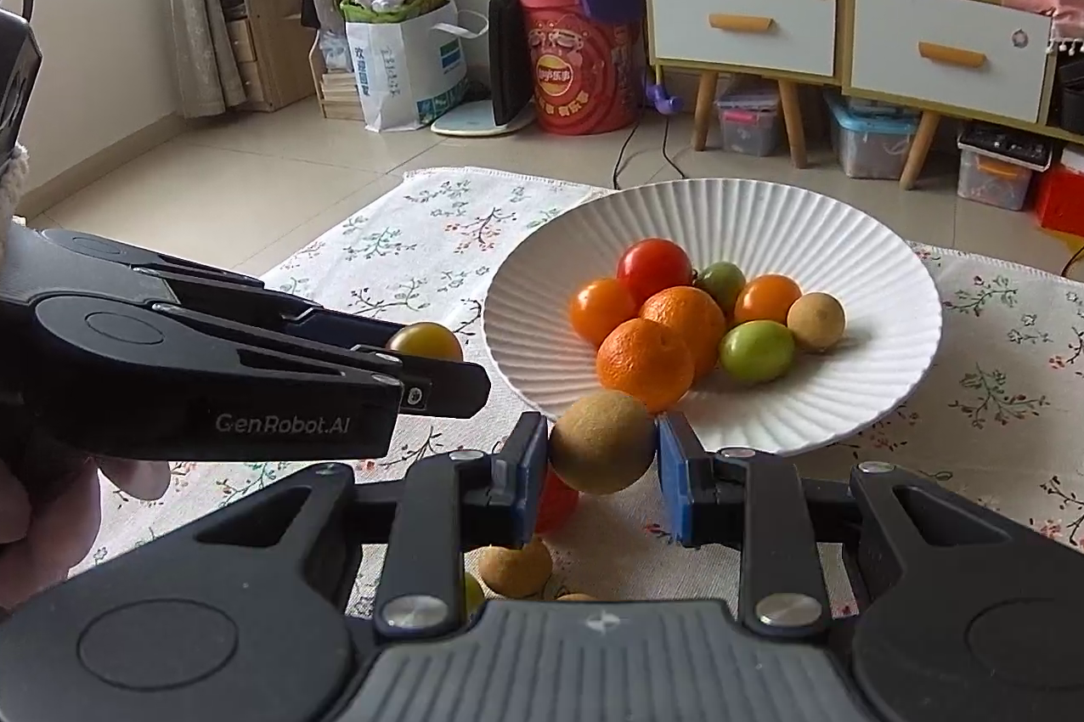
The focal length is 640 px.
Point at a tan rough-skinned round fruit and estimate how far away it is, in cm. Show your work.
Pixel: (603, 444)
Opposite edges: (564, 482), (643, 404)
Span in pixels = √((643 − 564)² + (482 − 404)²) = 111 px
Actual span ≈ 2.4 cm
Distance = focal length × actual span / span in pixels = 640 × 2.4 / 111 = 13.8 cm
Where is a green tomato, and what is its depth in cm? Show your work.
Pixel: (759, 348)
Opposite edges: (757, 321), (757, 382)
Span in pixels = 382 − 321 = 61 px
Actual span ≈ 2.5 cm
Distance = focal length × actual span / span in pixels = 640 × 2.5 / 61 = 26.2 cm
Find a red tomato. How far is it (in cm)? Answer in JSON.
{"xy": [650, 267], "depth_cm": 29.1}
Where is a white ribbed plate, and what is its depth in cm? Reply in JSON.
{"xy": [810, 237], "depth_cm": 32.3}
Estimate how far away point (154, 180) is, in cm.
156.7
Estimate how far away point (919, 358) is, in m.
0.223
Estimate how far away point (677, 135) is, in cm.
133.0
